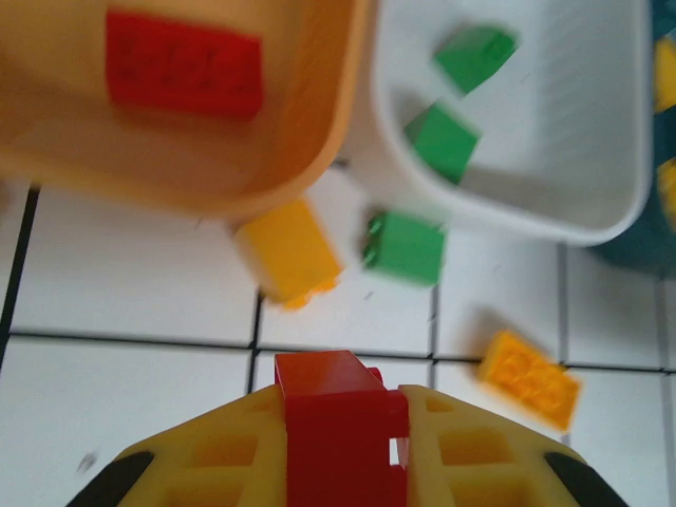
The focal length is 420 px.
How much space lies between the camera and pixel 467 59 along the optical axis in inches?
9.52

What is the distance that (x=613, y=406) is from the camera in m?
0.277

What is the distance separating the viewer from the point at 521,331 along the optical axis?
0.257 metres

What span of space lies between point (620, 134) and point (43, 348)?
11.92 inches

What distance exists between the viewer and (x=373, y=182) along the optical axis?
207 mm

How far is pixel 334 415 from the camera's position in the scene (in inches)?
2.68

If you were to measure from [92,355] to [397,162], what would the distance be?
0.149 meters

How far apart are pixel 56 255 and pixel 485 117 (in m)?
0.250

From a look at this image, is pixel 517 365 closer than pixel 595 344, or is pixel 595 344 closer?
pixel 517 365

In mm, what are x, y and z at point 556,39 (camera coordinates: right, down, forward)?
(152, -150, 286)

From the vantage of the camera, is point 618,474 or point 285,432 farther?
point 618,474

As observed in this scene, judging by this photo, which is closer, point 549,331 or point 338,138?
point 338,138

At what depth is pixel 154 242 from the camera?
7.40 inches

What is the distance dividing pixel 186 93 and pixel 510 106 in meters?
0.209

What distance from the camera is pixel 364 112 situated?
17.4cm

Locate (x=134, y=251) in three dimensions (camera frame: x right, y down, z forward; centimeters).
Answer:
(-8.9, -0.2, 18.4)

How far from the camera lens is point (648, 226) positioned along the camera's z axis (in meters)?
0.230
